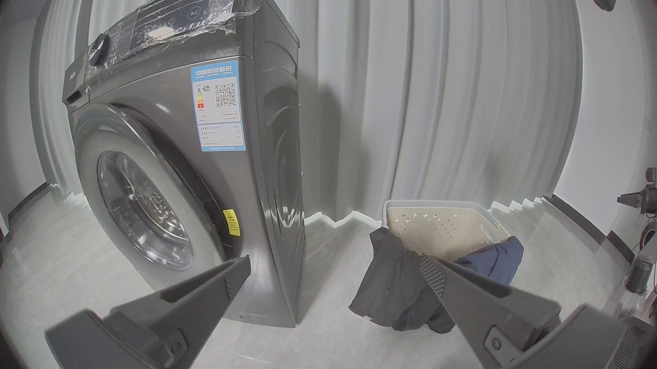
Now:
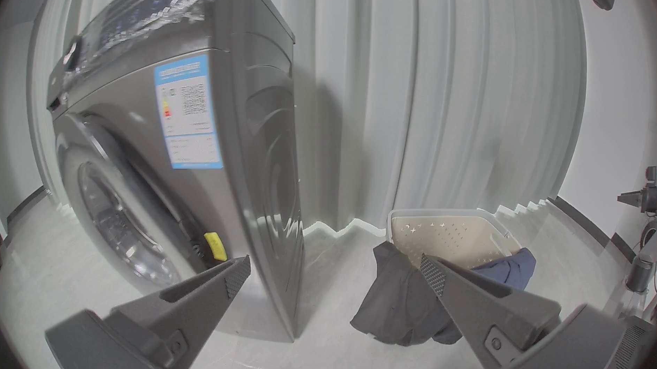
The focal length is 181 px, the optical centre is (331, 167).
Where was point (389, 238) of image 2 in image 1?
[384, 224]
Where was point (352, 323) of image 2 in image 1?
[350, 307]
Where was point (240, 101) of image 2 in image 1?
[260, 98]
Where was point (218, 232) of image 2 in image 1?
[235, 209]
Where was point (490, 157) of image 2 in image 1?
[483, 154]
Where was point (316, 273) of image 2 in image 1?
[316, 263]
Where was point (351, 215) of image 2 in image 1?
[349, 206]
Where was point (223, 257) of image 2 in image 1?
[237, 234]
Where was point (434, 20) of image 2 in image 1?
[429, 24]
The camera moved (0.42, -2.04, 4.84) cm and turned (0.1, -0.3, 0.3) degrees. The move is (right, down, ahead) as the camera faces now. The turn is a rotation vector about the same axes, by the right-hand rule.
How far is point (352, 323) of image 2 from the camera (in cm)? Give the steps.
Match in image 1: (350, 307)
Lens distortion: too large to triangulate
Depth by eye ≈ 41.5 cm
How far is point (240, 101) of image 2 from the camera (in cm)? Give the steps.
Match in image 1: (260, 98)
Lens distortion: too large to triangulate
Depth by eye ≈ 18.2 cm
